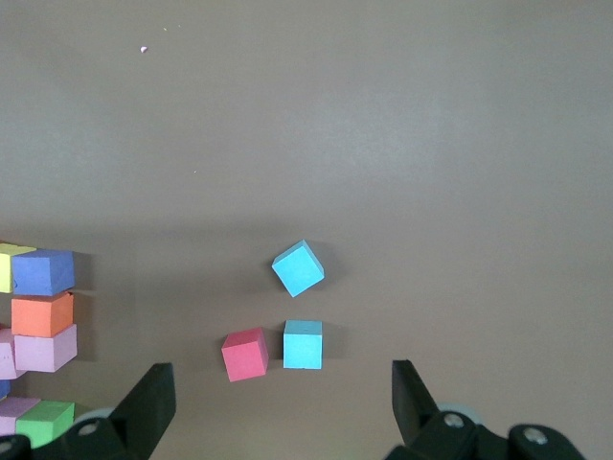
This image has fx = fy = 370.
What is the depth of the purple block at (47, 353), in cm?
61.3
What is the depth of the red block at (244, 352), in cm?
59.0
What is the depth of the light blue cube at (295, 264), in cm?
57.3
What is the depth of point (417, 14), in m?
0.569
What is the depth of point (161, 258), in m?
0.629
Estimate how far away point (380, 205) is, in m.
0.613
